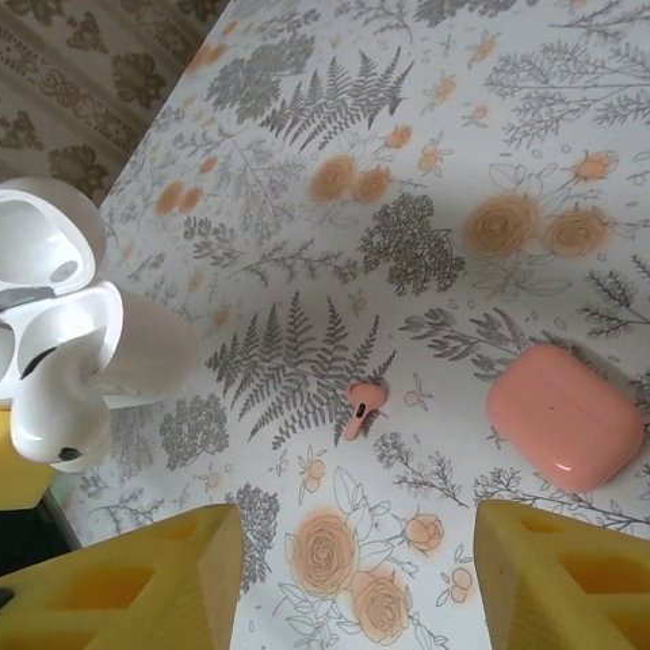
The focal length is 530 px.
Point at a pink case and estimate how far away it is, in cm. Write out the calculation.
Position in the image: (574, 427)
Edges: (511, 366), (619, 468)
Apparent size = √((619 - 511)² + (468 - 366)²) = 149 px
True size ≈ 5.7 cm
Depth = focal length × true size / apparent size = 530 × 5.7 / 149 = 20.3 cm
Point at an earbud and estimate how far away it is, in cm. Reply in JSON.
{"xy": [60, 416], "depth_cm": 8.5}
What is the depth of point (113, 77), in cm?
65.5
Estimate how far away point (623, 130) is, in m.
0.267
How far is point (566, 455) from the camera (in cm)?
20.2
